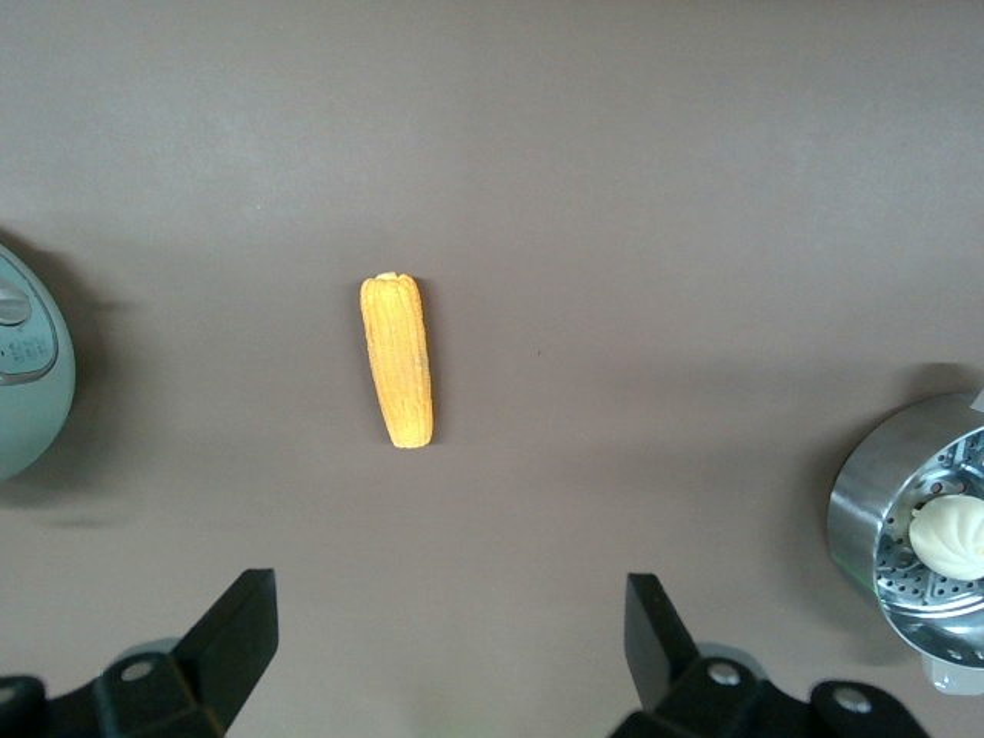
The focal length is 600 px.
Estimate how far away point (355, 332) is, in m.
0.539
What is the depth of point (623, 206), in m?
0.513
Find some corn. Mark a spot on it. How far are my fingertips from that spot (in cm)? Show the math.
Where the fingertips would meet: at (456, 588), depth ≈ 16.4 cm
Corn: at (388, 295), depth ≈ 48.9 cm
Forward = object depth − fingertip depth = 48.9 − 16.4 = 32.5 cm
Right of the fingertips ≈ -7.8 cm
Down from the fingertips ≈ -12.2 cm
Distance = √(forward² + right² + down²) = √(32.5² + (-7.8)² + (-12.2)²) = 35.6 cm
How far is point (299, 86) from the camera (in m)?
0.492
